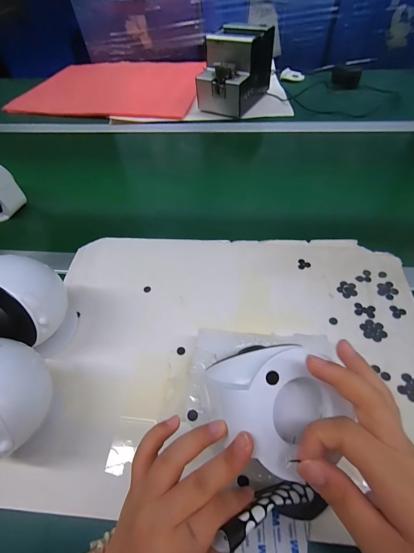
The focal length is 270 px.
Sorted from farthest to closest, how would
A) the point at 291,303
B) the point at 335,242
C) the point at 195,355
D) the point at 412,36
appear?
1. the point at 412,36
2. the point at 335,242
3. the point at 291,303
4. the point at 195,355

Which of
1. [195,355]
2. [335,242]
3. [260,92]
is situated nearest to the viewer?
[195,355]

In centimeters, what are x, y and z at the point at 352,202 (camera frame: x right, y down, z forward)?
(53.3, -26.9, 100.6)

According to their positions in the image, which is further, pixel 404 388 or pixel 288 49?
pixel 288 49

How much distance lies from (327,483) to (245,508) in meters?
0.06

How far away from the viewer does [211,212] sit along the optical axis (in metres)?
1.38

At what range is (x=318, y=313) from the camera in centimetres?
36.7

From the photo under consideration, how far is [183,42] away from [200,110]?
40.3 cm

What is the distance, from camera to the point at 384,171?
0.91 meters

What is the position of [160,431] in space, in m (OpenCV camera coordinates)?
(-0.035, 0.114, 0.203)

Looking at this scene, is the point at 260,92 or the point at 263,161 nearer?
the point at 260,92

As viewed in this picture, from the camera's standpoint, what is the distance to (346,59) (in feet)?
3.09

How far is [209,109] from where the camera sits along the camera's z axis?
731mm

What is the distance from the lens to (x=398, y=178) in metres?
0.87

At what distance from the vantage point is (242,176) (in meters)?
1.26

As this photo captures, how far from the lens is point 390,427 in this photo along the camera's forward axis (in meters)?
0.17

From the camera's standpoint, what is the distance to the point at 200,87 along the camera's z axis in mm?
702

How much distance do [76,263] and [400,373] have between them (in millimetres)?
465

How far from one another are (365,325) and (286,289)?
10.9 centimetres

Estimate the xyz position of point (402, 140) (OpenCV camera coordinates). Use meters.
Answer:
(0.607, -0.421, 0.853)

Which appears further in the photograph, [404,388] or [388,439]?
[404,388]

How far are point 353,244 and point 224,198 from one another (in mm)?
988

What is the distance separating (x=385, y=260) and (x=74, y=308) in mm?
452
